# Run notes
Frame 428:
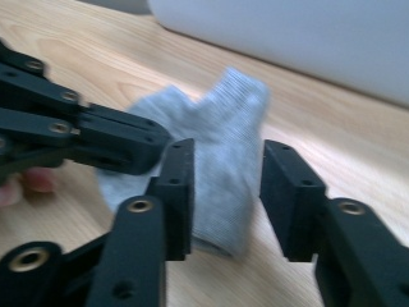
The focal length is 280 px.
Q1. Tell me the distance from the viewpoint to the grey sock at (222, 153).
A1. ~10.9 centimeters

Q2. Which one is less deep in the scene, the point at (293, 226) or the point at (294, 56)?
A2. the point at (293, 226)

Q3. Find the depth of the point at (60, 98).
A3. ~12.1 centimeters

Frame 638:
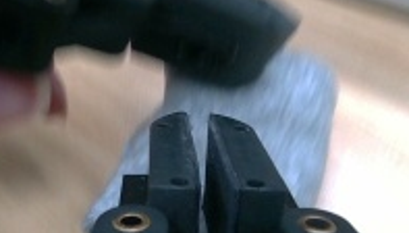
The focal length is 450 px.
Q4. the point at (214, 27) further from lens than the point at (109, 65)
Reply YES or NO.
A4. NO

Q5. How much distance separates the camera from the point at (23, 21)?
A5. ~8.3 centimeters

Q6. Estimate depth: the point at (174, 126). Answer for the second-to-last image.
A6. ~13.3 centimeters

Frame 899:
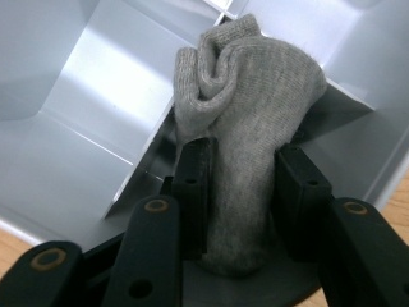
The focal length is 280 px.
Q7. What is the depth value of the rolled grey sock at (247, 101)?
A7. ~8.3 centimeters

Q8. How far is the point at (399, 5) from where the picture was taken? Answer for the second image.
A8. ~18.7 centimeters

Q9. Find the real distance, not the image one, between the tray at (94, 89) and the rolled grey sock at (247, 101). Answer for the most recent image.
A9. ~9.1 centimeters

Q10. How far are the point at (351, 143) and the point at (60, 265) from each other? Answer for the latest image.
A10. ~9.0 centimeters

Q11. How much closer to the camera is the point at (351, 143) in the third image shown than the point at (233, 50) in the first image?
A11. 11.6 centimeters

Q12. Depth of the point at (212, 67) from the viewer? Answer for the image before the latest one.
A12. ~10.8 centimeters

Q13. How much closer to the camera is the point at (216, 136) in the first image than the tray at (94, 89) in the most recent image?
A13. 2.6 centimeters

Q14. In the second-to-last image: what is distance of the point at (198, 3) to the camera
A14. ~9.6 centimeters

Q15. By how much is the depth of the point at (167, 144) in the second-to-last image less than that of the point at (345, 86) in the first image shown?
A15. 8.2 centimeters

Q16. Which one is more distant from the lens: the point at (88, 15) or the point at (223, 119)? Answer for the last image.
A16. the point at (88, 15)

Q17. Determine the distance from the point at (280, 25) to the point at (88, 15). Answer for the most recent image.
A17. ~9.4 centimeters

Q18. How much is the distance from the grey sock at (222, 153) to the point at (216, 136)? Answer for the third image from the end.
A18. ~0.9 centimeters

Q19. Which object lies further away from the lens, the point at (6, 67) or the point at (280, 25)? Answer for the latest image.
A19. the point at (280, 25)

